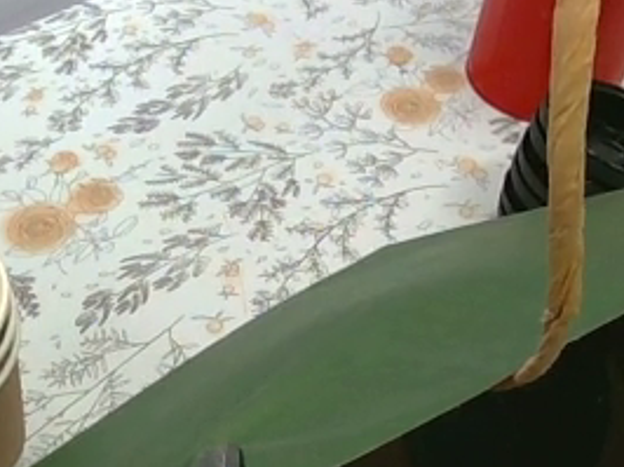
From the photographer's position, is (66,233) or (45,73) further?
(45,73)

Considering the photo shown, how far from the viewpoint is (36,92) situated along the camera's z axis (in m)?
0.626

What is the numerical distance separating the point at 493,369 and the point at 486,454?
0.493ft

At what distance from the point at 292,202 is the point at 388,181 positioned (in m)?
0.064

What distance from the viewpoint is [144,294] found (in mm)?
511

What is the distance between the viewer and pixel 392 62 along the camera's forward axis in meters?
0.678

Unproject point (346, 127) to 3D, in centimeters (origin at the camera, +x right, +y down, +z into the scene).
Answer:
(2.1, -6.8, 62.4)

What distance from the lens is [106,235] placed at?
540 mm

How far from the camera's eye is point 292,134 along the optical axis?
61.4cm

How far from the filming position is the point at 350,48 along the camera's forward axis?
2.250ft

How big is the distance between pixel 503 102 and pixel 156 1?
267mm

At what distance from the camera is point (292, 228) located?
55.5 centimetres

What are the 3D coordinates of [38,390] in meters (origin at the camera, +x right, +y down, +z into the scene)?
(-0.141, 0.080, 0.460)

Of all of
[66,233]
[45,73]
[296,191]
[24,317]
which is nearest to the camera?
[24,317]

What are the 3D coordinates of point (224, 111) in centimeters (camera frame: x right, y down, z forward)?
(-5.9, -8.0, 62.6)

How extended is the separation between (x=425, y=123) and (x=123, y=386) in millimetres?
283

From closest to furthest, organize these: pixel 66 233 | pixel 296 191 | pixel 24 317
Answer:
pixel 24 317 → pixel 66 233 → pixel 296 191

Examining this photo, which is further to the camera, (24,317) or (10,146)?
(10,146)

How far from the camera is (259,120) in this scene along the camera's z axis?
24.46 inches

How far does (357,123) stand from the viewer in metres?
0.629

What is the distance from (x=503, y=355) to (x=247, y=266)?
38.1cm

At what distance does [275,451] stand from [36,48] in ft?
1.892

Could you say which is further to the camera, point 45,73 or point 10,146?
point 45,73
